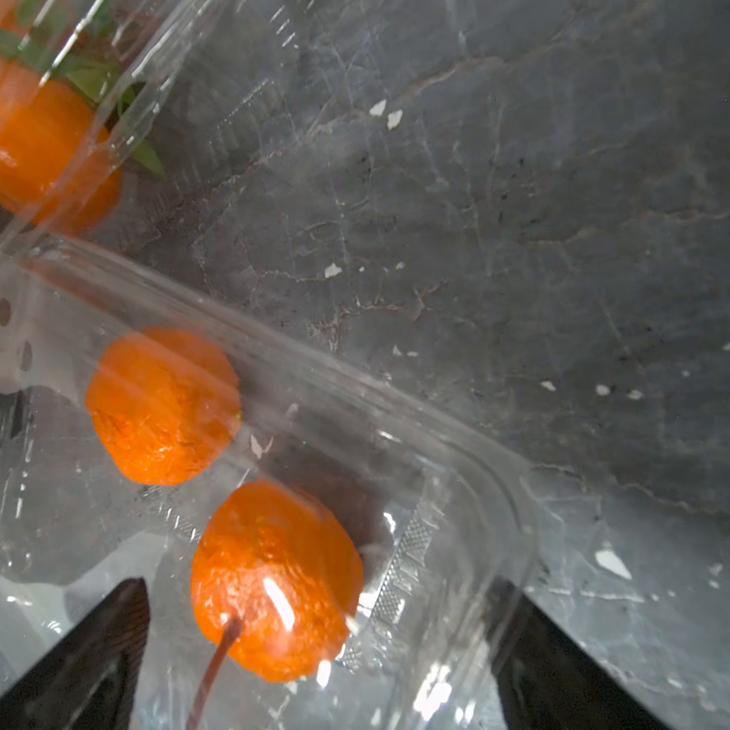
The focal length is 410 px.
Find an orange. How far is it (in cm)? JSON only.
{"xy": [277, 576], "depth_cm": 12.6}
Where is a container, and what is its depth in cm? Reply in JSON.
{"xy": [423, 490], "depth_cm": 14.0}
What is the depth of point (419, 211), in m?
0.14
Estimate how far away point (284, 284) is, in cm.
16.1
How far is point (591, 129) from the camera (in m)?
0.11
